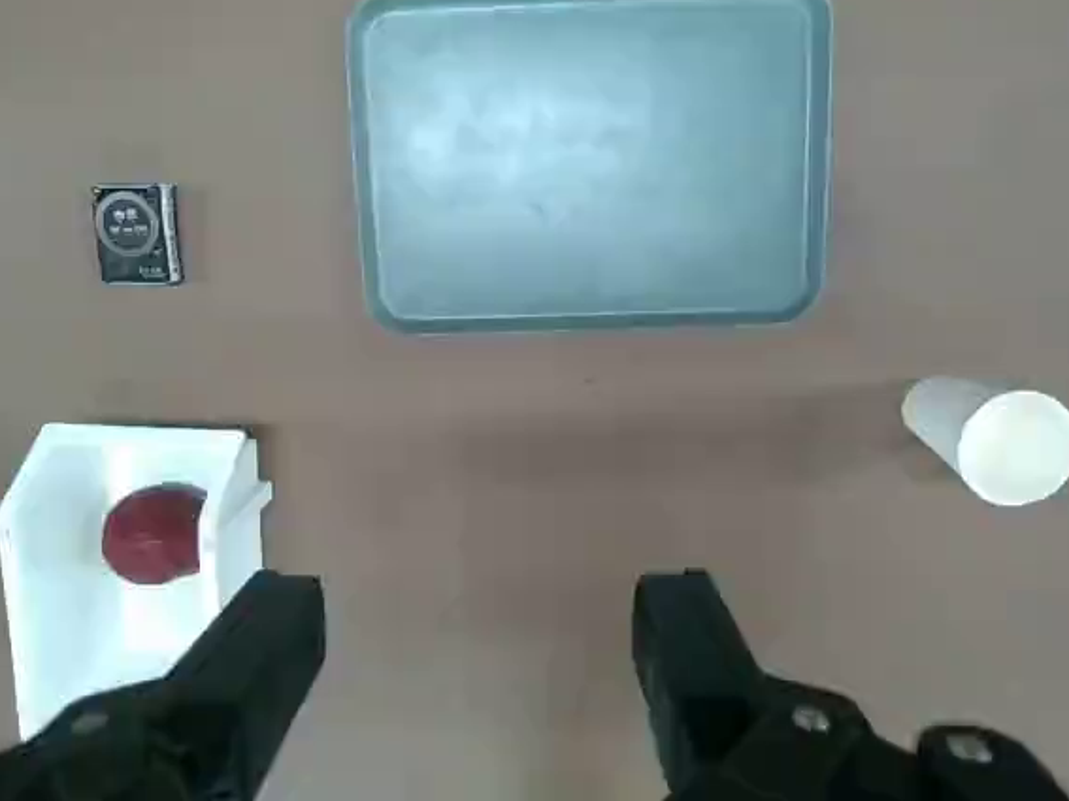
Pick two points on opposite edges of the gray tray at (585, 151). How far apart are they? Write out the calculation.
Actual size ≈ 35.4 cm
Opposite edges: (354, 160), (828, 150)
Apparent size = √((828 - 354)² + (160 - 150)²) = 474 px
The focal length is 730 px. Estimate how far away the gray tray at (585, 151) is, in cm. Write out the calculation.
Depth = focal length · actual size / apparent size = 730 · 35.4 / 474 = 54.5 cm
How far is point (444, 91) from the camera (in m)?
0.540
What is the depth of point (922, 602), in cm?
60.9
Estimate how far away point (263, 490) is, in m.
0.586
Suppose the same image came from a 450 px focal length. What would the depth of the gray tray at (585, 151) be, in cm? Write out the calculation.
Depth = focal length · actual size / apparent size = 450 · 35.4 / 474 = 33.6 cm
